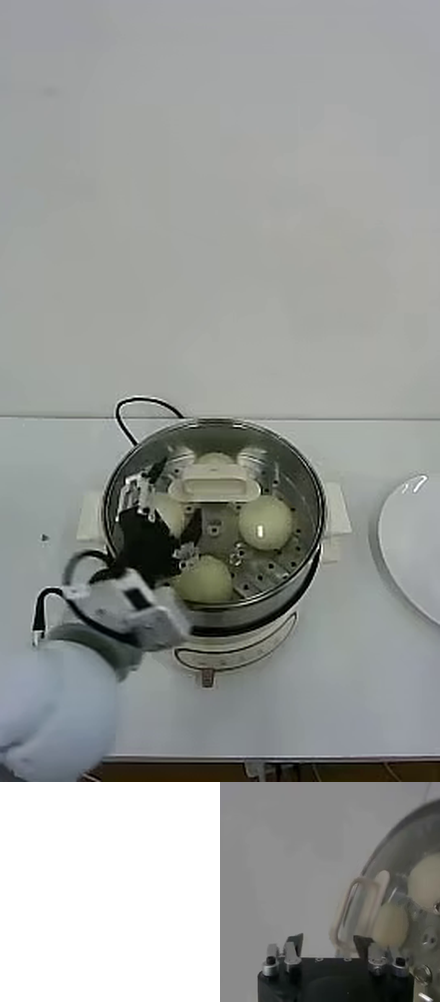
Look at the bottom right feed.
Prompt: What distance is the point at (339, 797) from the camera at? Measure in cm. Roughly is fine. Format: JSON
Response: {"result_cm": 56}

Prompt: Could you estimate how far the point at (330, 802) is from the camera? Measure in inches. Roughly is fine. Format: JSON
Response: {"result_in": 22}

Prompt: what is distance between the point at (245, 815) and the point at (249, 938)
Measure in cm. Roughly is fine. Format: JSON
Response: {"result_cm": 32}

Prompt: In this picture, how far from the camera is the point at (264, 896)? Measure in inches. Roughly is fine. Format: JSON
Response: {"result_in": 20}

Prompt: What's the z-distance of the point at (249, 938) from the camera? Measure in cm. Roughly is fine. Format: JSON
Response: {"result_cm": 51}

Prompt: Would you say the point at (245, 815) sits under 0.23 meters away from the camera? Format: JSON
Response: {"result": false}

